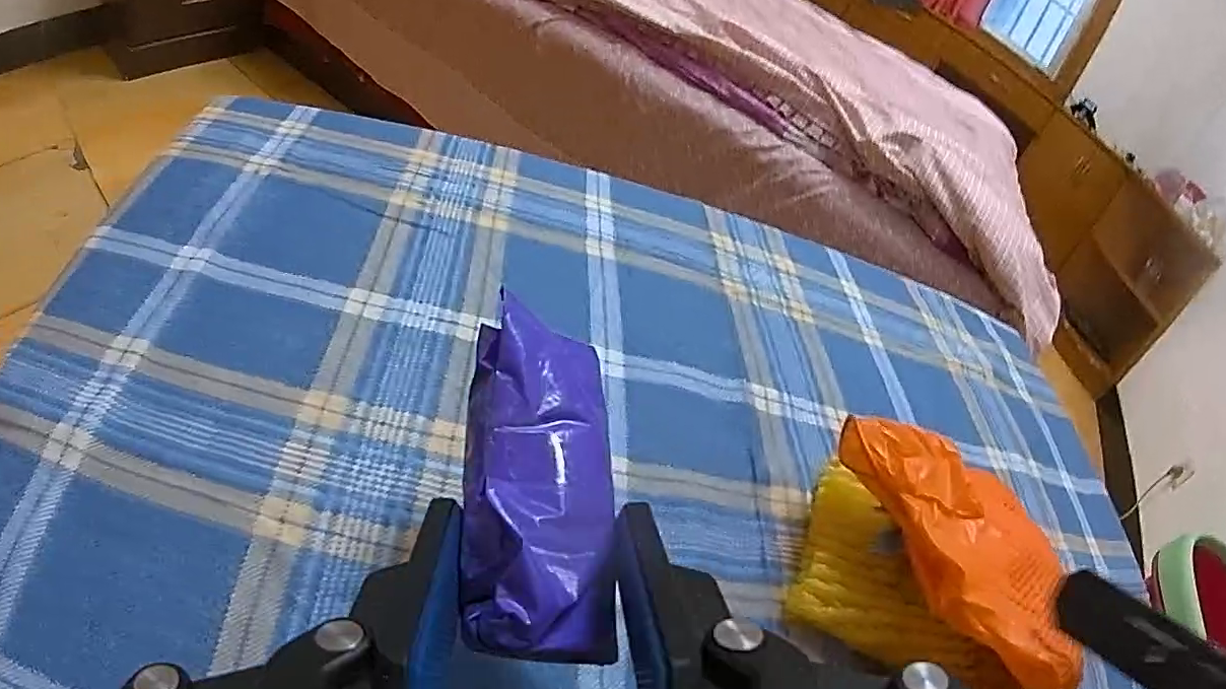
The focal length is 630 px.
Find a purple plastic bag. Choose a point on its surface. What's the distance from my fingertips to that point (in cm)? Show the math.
Where the fingertips would meet: at (546, 520), depth ≈ 13.1 cm
Purple plastic bag: at (535, 573), depth ≈ 10.1 cm
Forward = object depth − fingertip depth = 10.1 − 13.1 = -3.0 cm
Right of the fingertips ≈ -0.2 cm
Down from the fingertips ≈ 0.2 cm
Distance = √(forward² + right² + down²) = √((-3.0)² + (-0.2)² + 0.2²) = 3.0 cm
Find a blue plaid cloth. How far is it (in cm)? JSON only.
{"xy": [225, 422], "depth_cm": 15.8}
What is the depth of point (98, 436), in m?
0.139
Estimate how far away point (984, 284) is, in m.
0.679
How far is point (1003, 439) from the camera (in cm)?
27.4
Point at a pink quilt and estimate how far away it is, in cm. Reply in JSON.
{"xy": [912, 129], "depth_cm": 73.3}
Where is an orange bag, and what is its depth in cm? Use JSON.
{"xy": [986, 568], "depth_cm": 13.2}
